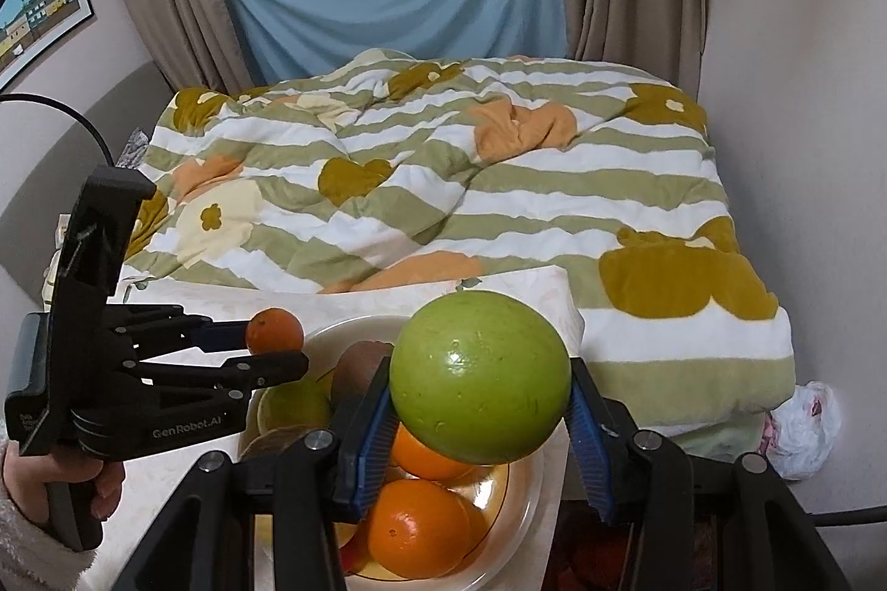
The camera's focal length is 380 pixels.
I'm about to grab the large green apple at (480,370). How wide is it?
5.0 cm
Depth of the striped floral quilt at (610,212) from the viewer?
57.8 cm
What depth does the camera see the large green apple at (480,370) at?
9.1 cm
